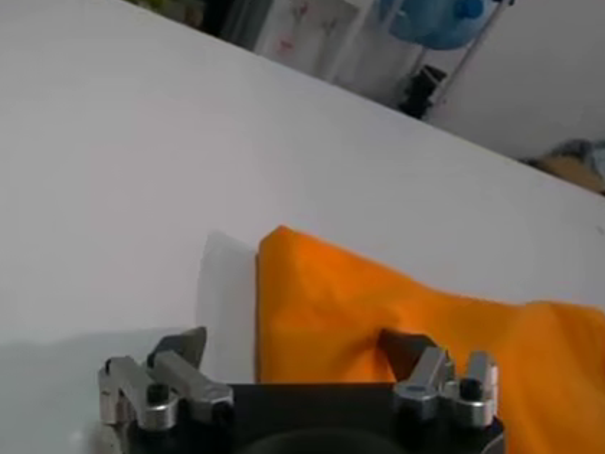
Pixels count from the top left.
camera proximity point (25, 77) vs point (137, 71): point (25, 77)
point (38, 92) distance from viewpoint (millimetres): 289
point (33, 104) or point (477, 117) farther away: point (477, 117)
